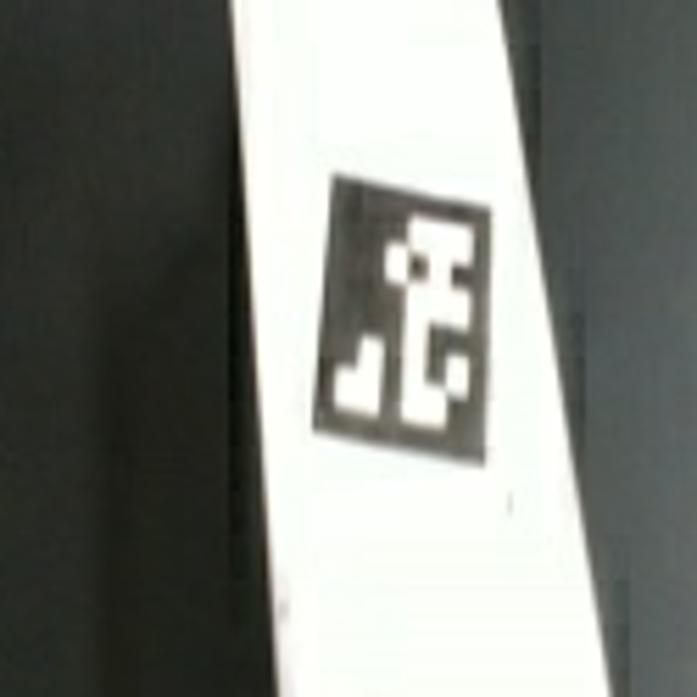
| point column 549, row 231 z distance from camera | 5.7 inches. |
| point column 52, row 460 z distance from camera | 5.1 inches. |
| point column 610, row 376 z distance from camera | 5.4 inches. |
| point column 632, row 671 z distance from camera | 4.9 inches. |
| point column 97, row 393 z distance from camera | 5.3 inches. |
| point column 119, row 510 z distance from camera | 5.1 inches. |
